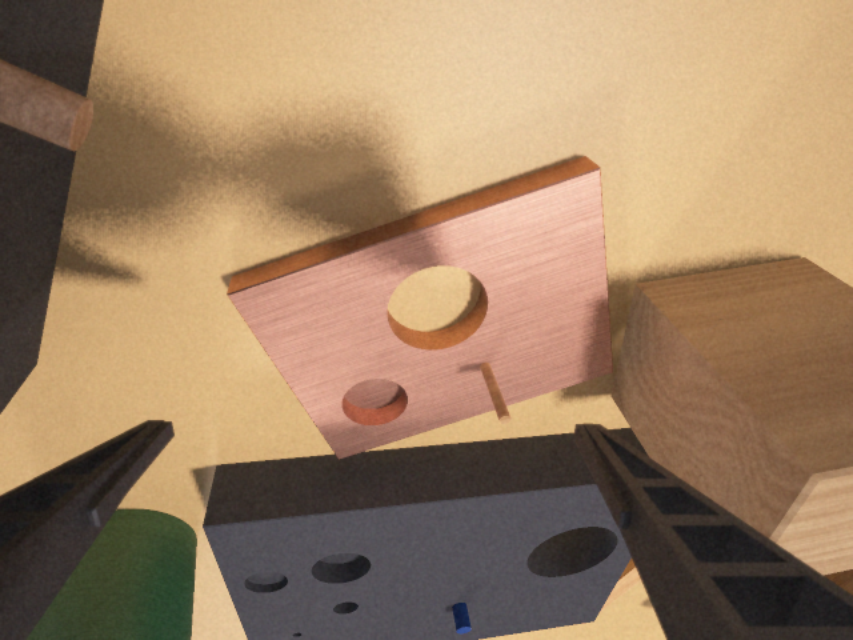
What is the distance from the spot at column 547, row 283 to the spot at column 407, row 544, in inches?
5.5
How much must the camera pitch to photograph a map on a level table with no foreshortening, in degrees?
38
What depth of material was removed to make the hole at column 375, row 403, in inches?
0.4
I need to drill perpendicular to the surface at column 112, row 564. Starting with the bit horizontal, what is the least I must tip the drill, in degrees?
9
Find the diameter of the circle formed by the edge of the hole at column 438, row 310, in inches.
1.4
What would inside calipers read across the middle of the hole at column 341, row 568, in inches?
1.1
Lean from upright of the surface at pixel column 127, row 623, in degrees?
9
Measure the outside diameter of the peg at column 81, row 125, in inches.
0.4
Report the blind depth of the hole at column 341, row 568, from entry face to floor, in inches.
0.4
